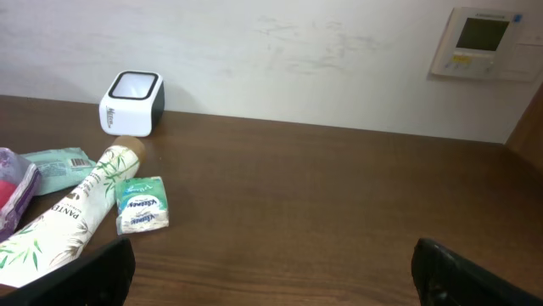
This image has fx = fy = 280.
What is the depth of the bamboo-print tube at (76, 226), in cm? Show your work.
Actual size: about 5.2 cm
Opposite edges: (56, 203), (89, 240)
Size in the image = sqrt((89 - 56)^2 + (240 - 203)^2) = 50 px
Depth = focal length * actual size / size in the image = 280 * 5.2 / 50 = 29.1 cm
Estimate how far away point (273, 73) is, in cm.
58.3
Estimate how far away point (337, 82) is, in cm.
59.1
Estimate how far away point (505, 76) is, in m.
0.579
